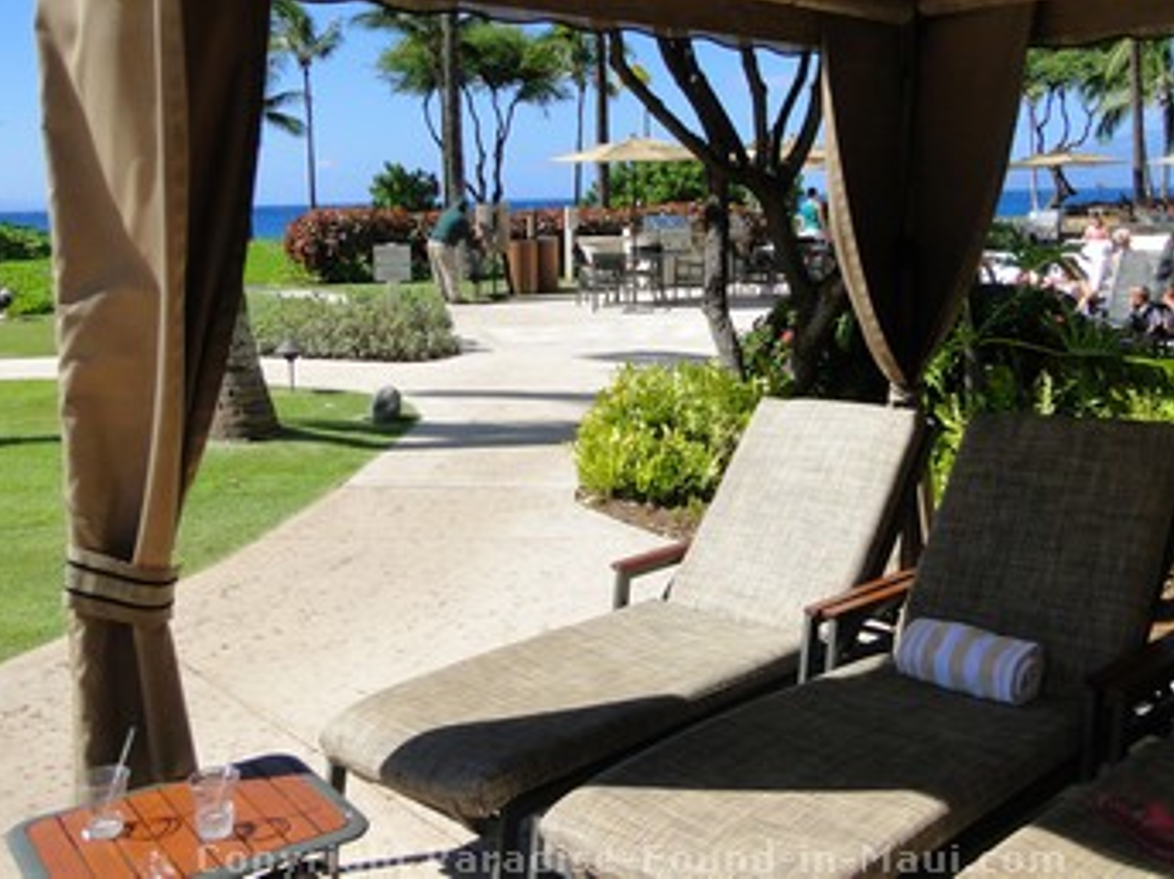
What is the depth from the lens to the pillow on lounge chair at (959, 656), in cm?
323.4
